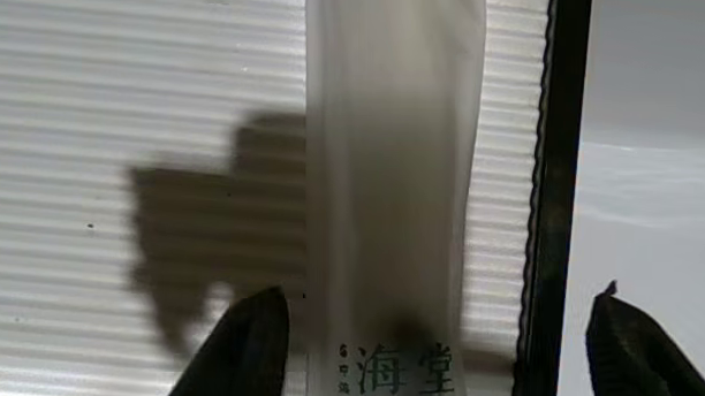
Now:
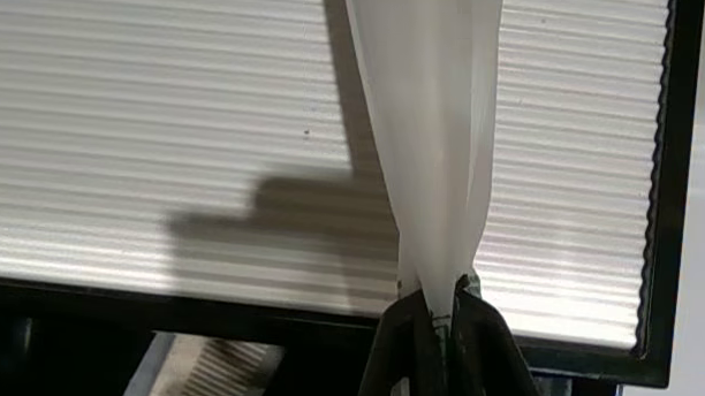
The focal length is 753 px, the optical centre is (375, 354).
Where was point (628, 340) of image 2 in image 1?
out of view
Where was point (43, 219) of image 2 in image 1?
out of view
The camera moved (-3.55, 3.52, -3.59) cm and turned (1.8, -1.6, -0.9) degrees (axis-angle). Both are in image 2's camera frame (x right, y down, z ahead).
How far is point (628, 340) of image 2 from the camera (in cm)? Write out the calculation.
Same point in image 1: out of view, so can't triangulate
Depth by eye ≈ 19.3 cm
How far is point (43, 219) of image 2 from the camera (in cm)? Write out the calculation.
Same point in image 1: out of view, so can't triangulate
Depth by eye ≈ 19.7 cm
